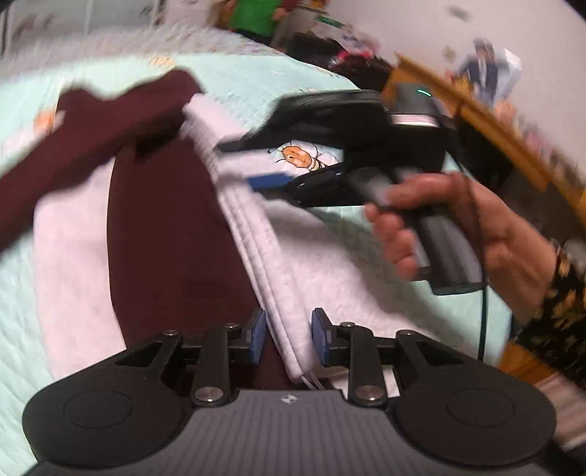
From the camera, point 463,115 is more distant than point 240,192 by seventy-five centimetres.
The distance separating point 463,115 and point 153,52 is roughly one hundred twenty-nine centimetres.
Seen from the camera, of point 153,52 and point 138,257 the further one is point 153,52.
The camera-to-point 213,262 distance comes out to seventeen centimetres.
